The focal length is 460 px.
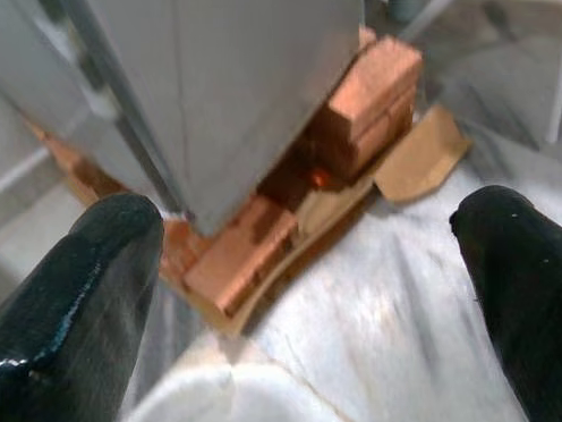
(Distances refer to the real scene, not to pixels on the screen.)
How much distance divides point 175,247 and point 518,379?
68.6cm

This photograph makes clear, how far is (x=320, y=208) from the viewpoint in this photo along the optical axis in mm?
885

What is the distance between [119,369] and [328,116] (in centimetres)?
75.4

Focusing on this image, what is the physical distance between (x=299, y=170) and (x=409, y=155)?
8.64 inches

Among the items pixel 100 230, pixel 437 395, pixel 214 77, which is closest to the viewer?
pixel 100 230

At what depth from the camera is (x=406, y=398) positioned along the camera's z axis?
722 mm

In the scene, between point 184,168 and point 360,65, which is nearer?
point 184,168

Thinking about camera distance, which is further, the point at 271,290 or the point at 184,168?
the point at 271,290

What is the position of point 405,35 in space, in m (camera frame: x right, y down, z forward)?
(0.245, -0.345, 0.885)

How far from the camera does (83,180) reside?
799 mm

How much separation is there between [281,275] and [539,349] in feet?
2.529

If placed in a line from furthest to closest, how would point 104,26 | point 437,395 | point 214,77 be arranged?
point 437,395 > point 214,77 > point 104,26

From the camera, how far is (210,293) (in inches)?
30.25

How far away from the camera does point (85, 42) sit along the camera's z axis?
38.4 centimetres

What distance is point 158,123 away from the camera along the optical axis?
1.575ft

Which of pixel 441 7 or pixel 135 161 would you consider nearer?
pixel 135 161

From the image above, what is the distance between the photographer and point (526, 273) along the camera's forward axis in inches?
3.00

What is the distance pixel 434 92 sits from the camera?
1016 mm

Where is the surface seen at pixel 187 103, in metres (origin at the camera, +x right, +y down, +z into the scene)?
(-0.103, -0.118, 0.501)

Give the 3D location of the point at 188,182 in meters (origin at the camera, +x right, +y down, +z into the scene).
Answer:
(-0.115, -0.036, 0.573)

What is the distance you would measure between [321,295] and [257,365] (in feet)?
0.522

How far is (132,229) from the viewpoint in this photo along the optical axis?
0.275 feet

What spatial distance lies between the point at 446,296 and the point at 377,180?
233mm
